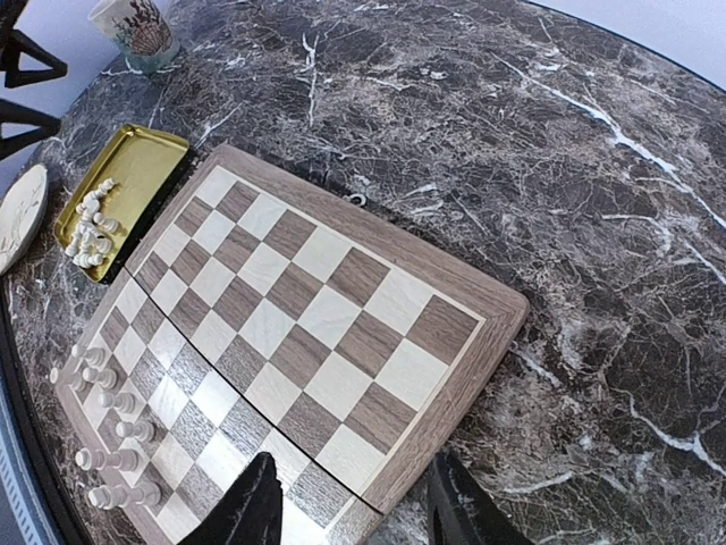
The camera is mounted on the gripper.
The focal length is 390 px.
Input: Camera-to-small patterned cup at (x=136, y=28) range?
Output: I'd estimate 417mm.
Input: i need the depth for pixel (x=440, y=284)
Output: 222mm.
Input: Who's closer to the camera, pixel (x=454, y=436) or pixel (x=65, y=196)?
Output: Pixel (x=454, y=436) is in front.
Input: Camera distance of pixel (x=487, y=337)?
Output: Depth: 203mm.
